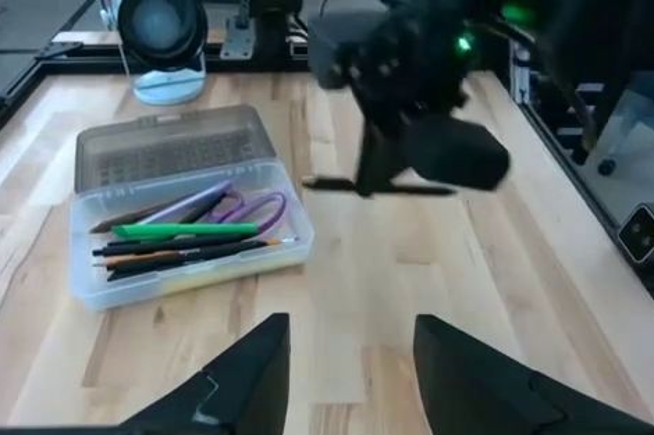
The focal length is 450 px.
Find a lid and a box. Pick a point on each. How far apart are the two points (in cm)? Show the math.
Lid: at (163, 145), depth ≈ 51.9 cm
Box: at (259, 175), depth ≈ 47.1 cm
Gap in the image plane ≈ 12.5 cm
Depth gap = 51.9 - 47.1 = 4.8 cm
Straight-line distance = √(gap in the image plane² + depth gap²) = √(12.5² + 4.8²) = 13.4 cm
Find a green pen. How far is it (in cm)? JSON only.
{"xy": [130, 231], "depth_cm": 39.5}
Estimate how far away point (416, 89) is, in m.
0.254
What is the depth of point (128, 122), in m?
0.553
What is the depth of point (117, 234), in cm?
39.9
